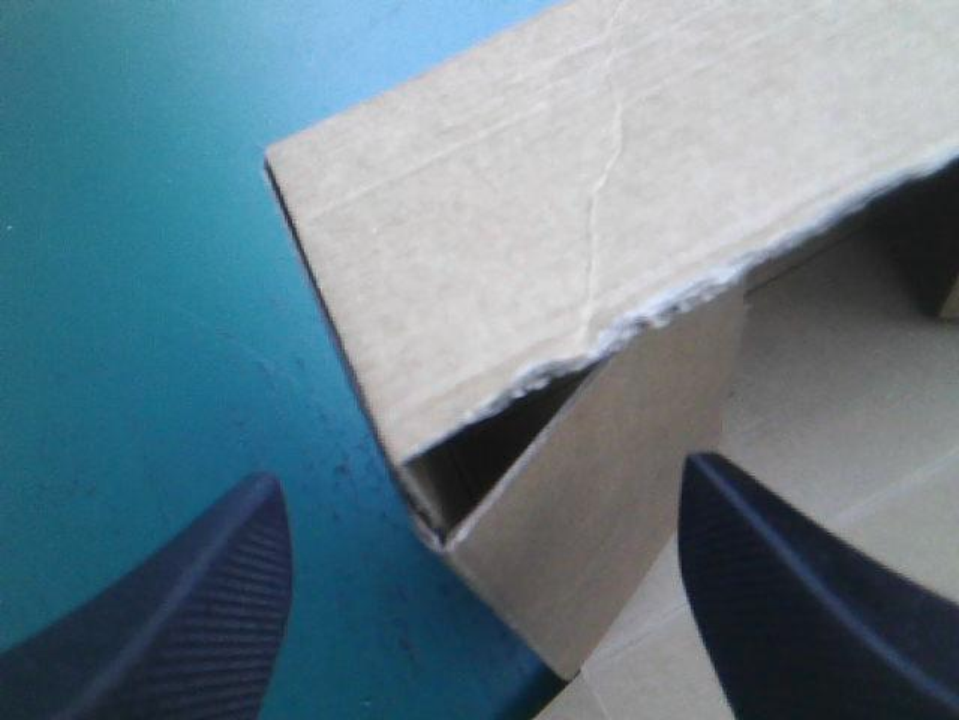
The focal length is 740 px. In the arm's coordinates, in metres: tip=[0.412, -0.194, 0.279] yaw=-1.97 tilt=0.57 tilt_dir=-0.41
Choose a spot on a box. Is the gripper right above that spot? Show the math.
Box: at (601, 225)
Where the gripper would land: (483, 514)
Gap right in the image: about 0.023 m
Gap up in the image: about 0.051 m
Image right, in the arm's axes = (cos(yaw), sin(yaw)) = (cos(-1.97), sin(-1.97)) = (-0.389, -0.921)
Image up, in the arm's axes = (-sin(yaw), cos(yaw)) = (0.921, -0.389)
Move = gap right * image right + gap up * image up = 0.023 * (-0.389, -0.921) + 0.051 * (0.921, -0.389) = (0.038, -0.041) m
New position = tip + move = (0.412, -0.194) + (0.038, -0.041) = (0.450, -0.235) m
Distance to move = sqrt(0.038^2 + (-0.041)^2) = 0.056 m
Lined up (within 0.02 m)? 0.056 >= 0.02, so no
